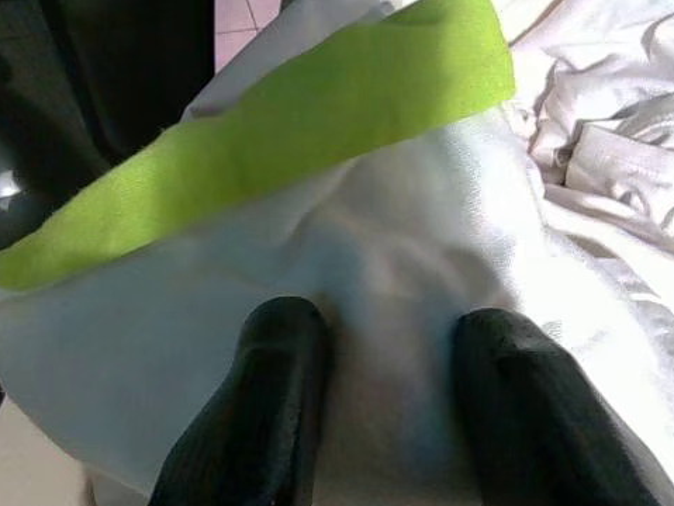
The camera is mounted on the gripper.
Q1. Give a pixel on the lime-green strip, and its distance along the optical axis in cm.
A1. x=261, y=120, 12.5cm

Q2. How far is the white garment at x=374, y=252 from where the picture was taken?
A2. 10.7cm.

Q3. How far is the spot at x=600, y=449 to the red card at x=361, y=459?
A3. I can't answer that: there isn't a red card in the photo.

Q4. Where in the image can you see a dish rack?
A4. I'd need a view that shows the dish rack, and this one doesn't.

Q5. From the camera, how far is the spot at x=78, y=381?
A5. 13.1cm.

